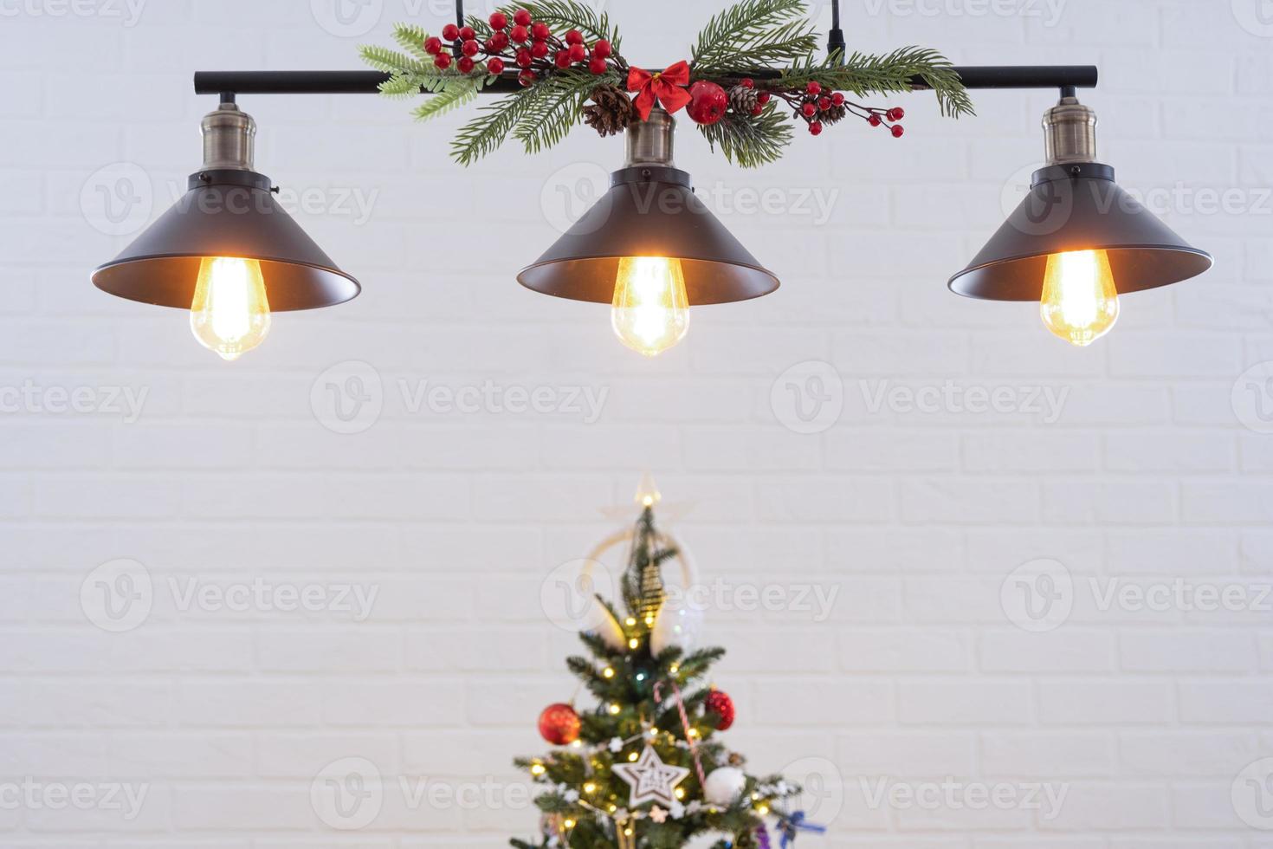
spatial distance pixel x=1008, y=534 to the black metal lampshade @ x=225, y=233 ... 1.18 m.
spatial distance the black suspension rod @ x=507, y=84 to the red berry cluster @ x=517, y=48 ... 0.04 m.
spatial distance the glowing light bulb @ x=229, y=306 to pixel x=926, y=648 ... 1.06 m.
spatial distance pixel x=57, y=45 to pixel x=1001, y=541 ... 1.37 m.
the red berry cluster @ x=517, y=48 distance from viewpoint ... 1.36 m.
camera proximity pixel x=57, y=45 vs the black metal lampshade @ x=225, y=233 ... The black metal lampshade @ x=225, y=233.
the glowing light bulb @ x=229, y=306/pixel x=1001, y=541 closer to camera ... The glowing light bulb @ x=229, y=306.
